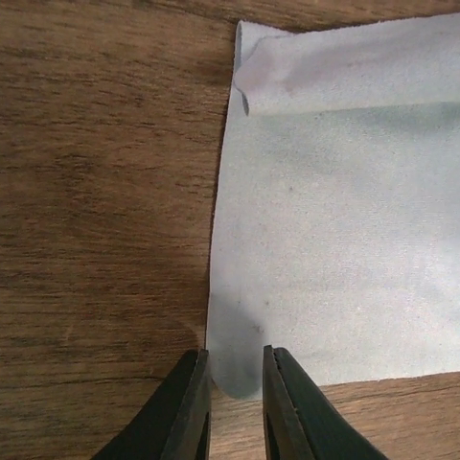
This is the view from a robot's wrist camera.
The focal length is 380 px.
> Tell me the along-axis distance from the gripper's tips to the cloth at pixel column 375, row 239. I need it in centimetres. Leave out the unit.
2.4
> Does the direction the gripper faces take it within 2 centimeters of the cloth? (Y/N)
N.
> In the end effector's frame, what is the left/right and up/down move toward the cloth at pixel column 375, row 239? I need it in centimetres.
right by 3.9 / up by 2.6
